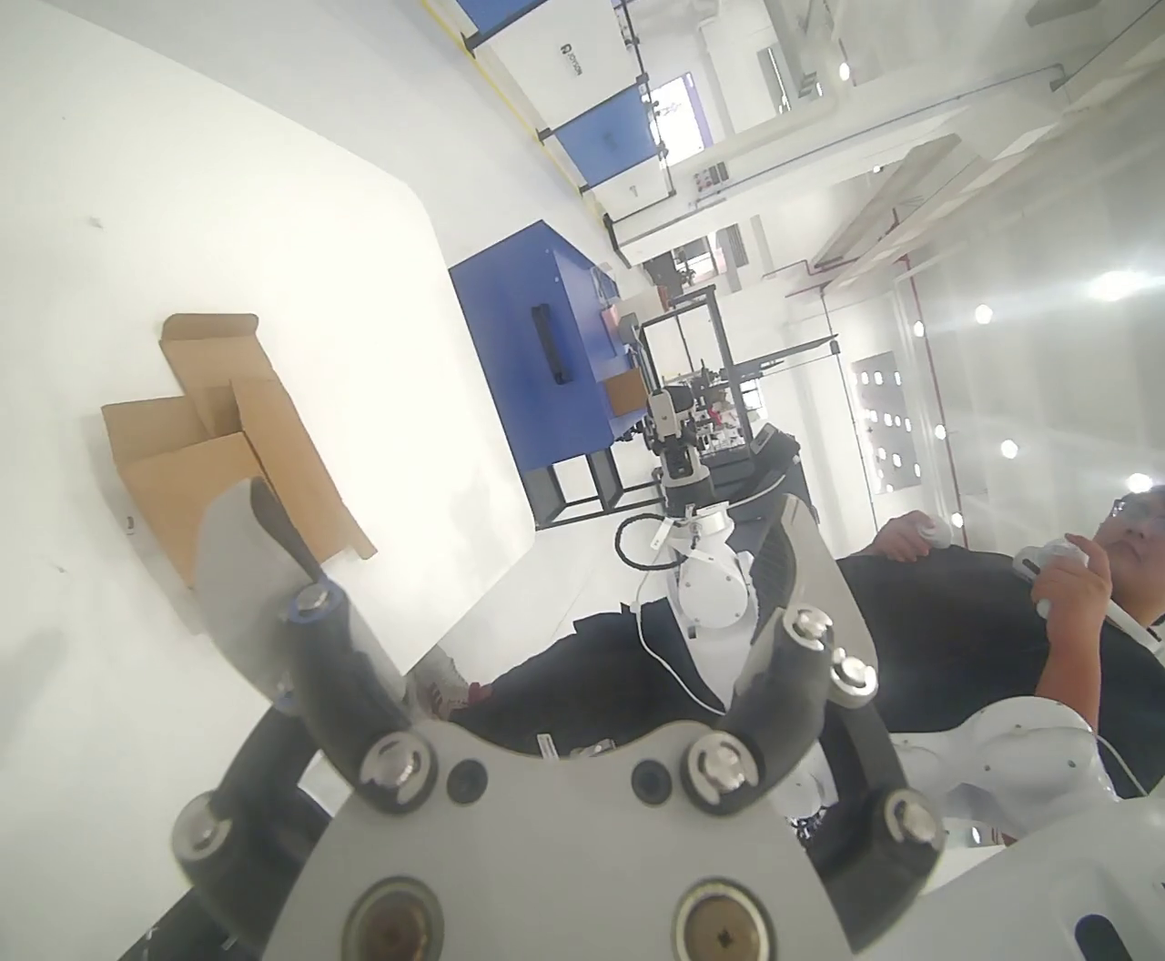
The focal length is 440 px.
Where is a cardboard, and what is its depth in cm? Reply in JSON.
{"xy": [179, 451], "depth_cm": 27.3}
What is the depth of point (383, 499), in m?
0.455
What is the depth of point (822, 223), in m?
6.526
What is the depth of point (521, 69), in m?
3.435
